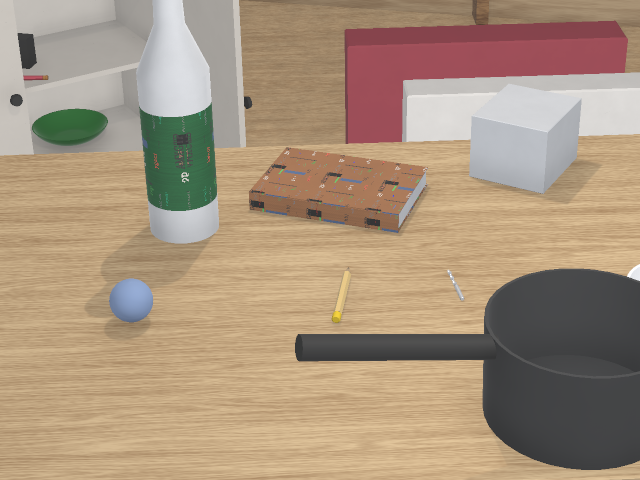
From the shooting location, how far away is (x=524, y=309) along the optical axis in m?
1.219

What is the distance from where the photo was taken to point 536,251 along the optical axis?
142.9 centimetres

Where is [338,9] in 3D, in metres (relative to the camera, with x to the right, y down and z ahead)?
(0.065, -0.809, 4.717)

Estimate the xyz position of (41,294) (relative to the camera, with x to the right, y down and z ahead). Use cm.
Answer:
(-28.4, 5.6, 137.1)

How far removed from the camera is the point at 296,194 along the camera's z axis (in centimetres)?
150.2

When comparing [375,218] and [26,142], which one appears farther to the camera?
[26,142]

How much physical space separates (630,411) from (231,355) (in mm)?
382

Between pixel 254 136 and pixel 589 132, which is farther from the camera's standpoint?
pixel 254 136

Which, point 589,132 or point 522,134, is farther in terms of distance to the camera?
point 589,132

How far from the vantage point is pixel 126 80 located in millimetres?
3388

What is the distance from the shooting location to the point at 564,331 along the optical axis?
1243mm

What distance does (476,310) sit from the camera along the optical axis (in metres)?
1.331

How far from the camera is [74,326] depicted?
131.9 centimetres

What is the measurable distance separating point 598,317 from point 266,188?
445 mm

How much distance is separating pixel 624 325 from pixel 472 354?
184 mm

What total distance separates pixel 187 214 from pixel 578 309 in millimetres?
442

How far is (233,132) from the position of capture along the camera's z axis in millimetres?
2914
